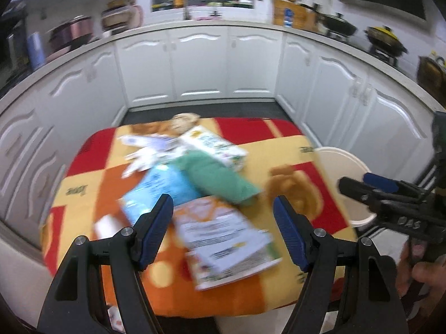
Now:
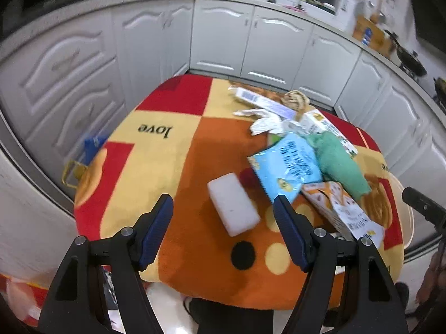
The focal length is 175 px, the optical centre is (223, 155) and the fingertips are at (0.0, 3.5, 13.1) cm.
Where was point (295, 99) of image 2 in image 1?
[176, 124]
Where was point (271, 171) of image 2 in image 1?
[138, 206]
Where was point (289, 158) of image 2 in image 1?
[154, 189]
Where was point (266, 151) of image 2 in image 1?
[132, 190]
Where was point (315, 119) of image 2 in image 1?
[191, 138]
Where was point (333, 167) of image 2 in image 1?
[203, 182]
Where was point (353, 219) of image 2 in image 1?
[216, 233]
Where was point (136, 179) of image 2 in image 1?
[69, 231]
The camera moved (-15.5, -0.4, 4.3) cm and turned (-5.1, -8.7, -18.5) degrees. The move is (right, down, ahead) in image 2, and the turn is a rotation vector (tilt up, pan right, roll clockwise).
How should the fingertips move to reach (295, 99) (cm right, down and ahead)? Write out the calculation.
Same point in image 1: (176, 124)
Lens distortion: too large to triangulate
Estimated depth ≈ 30.8 cm
Right of the camera ≈ 14.0 cm
Down from the camera ≈ -11.0 cm
From the fingertips = (right, down, depth) - fingertips = (14.0, -11.0, 30.8) - (0.0, 3.5, 13.1) = (14.0, -14.5, 17.7) cm
Between the fingers? no
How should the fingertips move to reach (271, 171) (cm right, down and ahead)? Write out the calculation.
Same point in image 1: (138, 206)
Lens distortion: too large to triangulate
Estimated depth ≈ 19.9 cm
Right of the camera = (x - centre x) * depth / focal length = (271 - 223) * 19.9 / 175 = 5.5 cm
Down from the camera = (y - centre y) * depth / focal length = (171 - 155) * 19.9 / 175 = 1.8 cm
From the fingertips = (right, down, depth) - fingertips = (5.5, 1.8, 19.9) - (0.0, 3.5, 13.1) = (5.5, -1.7, 6.8) cm
Between the fingers? no
